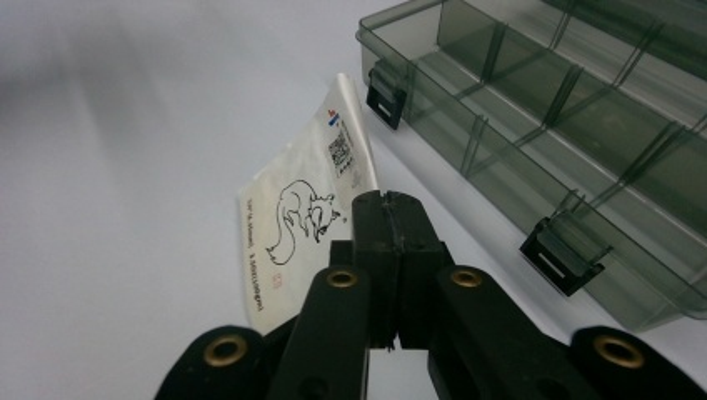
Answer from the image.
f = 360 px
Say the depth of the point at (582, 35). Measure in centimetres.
The distance between the lens and the point at (582, 35) is 23 cm.
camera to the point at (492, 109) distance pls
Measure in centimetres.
In this image, the depth of the point at (492, 109) is roughly 21 cm.
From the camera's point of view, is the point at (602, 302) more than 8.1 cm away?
Yep
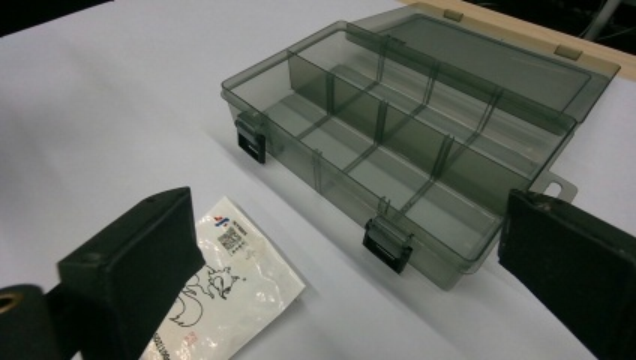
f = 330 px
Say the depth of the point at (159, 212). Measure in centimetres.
The distance between the lens and the point at (159, 212) is 7 cm.
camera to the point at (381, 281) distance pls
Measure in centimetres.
In this image, the depth of the point at (381, 281) is roughly 18 cm.
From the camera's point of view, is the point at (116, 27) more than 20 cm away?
Yep
